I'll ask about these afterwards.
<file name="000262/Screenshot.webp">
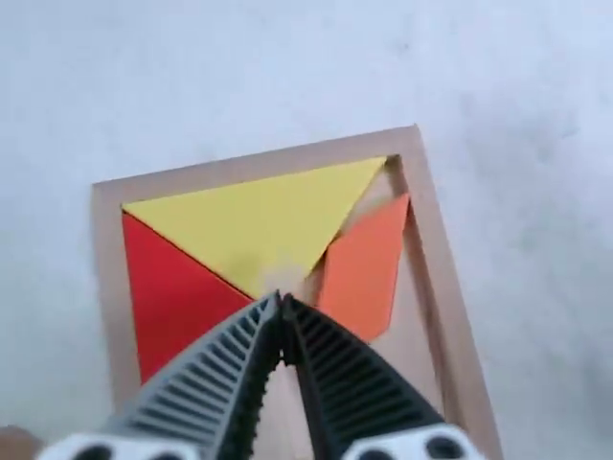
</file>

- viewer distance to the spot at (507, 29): 0.172 m
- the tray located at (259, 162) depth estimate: 0.161 m
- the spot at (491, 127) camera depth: 0.165 m
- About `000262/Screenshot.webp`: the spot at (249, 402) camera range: 0.091 m
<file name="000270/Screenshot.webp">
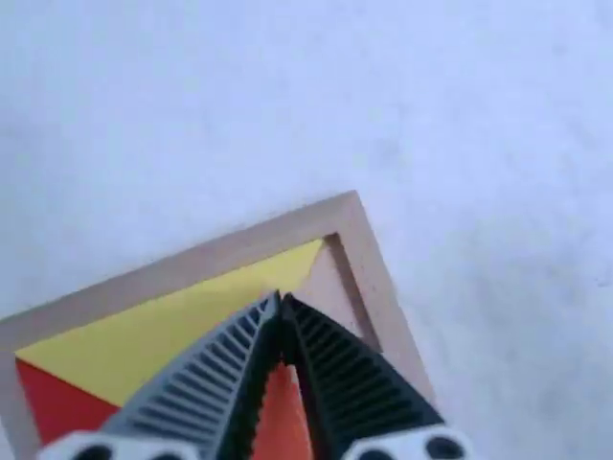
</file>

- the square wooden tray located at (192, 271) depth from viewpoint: 0.129 m
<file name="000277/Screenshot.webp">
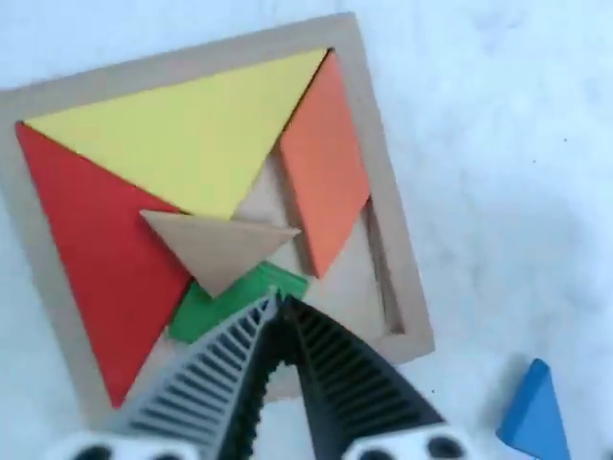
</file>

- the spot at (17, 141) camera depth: 0.134 m
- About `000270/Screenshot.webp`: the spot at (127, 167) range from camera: 0.133 m
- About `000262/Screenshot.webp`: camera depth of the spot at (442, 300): 0.153 m
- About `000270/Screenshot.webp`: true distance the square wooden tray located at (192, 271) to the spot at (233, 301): 0.015 m
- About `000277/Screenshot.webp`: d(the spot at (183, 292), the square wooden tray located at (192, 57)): 0.076 m
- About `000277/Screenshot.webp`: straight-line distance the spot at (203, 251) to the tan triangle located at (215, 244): 0.004 m
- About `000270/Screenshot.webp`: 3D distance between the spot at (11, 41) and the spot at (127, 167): 0.055 m
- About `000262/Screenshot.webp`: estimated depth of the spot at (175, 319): 0.148 m
